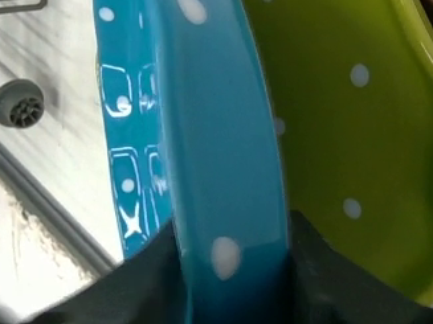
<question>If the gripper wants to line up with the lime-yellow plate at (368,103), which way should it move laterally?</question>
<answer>right</answer>
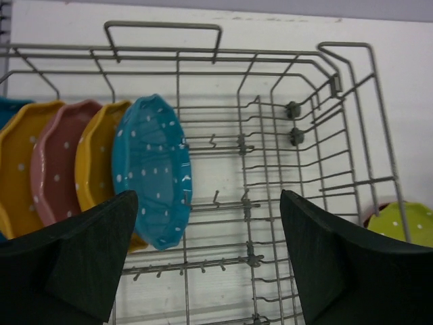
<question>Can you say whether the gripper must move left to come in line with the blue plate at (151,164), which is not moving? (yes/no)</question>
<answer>yes</answer>
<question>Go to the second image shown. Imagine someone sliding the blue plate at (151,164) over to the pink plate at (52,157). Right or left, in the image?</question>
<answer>left</answer>
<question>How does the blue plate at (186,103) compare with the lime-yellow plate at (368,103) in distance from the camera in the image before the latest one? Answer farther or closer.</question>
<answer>closer</answer>
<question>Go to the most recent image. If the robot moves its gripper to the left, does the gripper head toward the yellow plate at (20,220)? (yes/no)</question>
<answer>yes</answer>
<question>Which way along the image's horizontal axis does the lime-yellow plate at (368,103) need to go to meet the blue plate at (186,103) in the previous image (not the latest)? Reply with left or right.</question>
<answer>left</answer>
